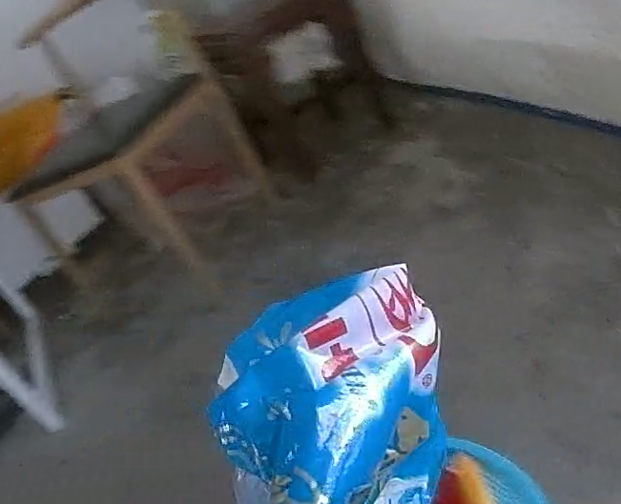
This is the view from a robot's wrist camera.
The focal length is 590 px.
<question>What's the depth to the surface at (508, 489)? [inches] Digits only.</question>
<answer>16.1</answer>
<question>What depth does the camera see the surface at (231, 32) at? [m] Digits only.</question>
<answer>1.237</answer>
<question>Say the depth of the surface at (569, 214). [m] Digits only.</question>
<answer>0.986</answer>
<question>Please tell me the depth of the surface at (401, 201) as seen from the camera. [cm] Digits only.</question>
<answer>123.2</answer>
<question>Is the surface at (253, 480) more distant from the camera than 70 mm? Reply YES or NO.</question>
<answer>YES.</answer>
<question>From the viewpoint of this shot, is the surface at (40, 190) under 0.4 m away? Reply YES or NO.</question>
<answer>NO.</answer>
